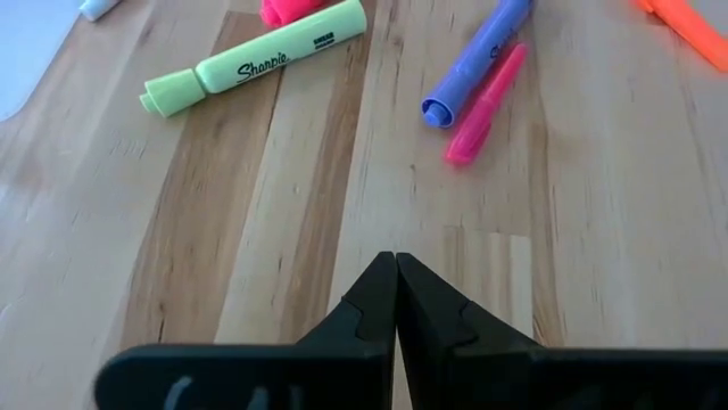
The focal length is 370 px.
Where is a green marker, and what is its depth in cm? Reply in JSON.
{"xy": [175, 90], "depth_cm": 18.0}
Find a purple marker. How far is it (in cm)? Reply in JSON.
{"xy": [444, 104], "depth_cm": 17.9}
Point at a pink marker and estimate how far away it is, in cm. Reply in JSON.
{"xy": [471, 134], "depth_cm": 18.0}
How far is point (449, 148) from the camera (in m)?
0.178
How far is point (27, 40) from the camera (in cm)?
20.1
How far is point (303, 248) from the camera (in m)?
0.167
